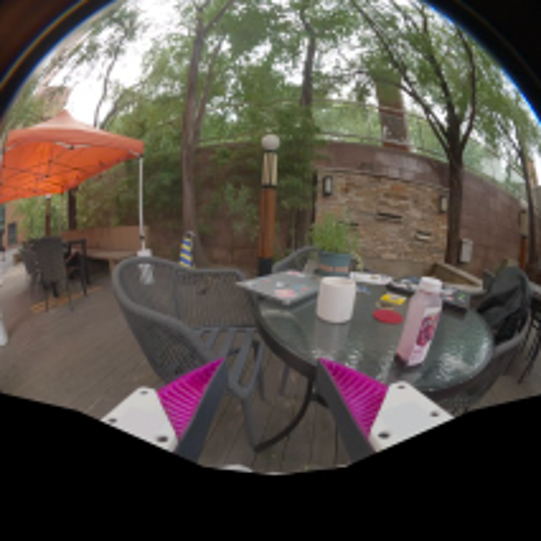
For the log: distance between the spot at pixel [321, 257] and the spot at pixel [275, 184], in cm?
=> 213.6
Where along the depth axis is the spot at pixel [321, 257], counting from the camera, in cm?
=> 89.9
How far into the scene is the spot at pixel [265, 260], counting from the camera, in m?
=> 2.957
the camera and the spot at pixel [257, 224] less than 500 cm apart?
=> Yes.
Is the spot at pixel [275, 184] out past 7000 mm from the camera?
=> No.
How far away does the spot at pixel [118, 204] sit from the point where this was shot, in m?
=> 3.526
